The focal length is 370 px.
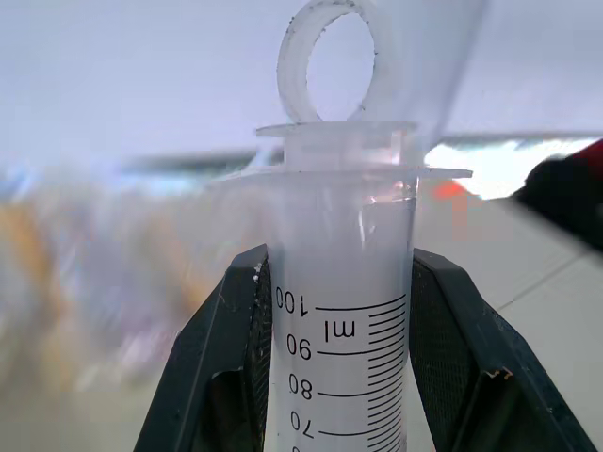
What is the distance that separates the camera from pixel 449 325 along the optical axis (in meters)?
0.067

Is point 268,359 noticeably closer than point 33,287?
Yes

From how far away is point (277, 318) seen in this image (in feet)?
0.288

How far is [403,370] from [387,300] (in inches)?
0.88

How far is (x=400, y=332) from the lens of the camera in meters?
0.084

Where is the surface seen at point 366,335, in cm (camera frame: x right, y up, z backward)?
(1.4, -2.3, -8.0)

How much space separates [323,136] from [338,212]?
0.016m

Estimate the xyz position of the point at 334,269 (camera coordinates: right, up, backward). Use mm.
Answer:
(7, -9, -78)

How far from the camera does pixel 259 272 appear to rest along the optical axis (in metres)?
0.081

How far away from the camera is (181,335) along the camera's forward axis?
6.5cm

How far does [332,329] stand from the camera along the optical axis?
80mm

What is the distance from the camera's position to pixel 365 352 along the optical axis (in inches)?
3.19

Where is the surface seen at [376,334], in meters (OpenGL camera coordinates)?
(0.016, -0.023, -0.080)

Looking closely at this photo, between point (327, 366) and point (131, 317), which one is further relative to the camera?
point (131, 317)

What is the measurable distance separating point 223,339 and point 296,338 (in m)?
0.026

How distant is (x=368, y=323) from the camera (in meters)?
0.080

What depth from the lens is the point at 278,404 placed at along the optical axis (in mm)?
97

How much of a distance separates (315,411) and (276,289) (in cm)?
3.1

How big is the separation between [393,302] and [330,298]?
0.046ft

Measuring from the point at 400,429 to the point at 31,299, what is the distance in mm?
310

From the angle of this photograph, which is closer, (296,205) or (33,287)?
(296,205)
